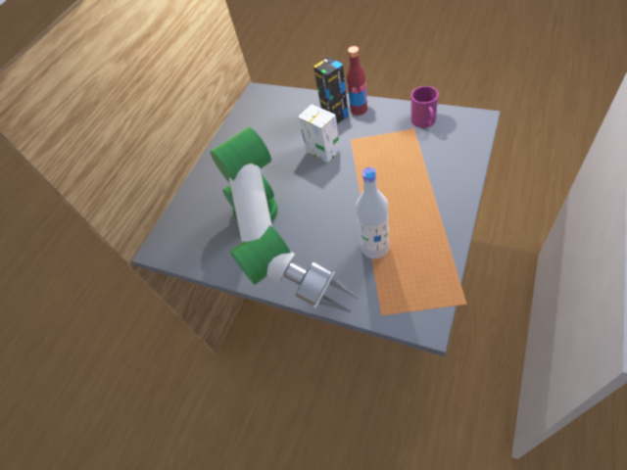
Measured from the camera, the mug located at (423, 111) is 139cm away.
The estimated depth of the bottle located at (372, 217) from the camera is 105cm.
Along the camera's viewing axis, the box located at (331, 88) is 140cm out.
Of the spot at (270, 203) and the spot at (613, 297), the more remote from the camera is the spot at (270, 203).
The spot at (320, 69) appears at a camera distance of 137cm.
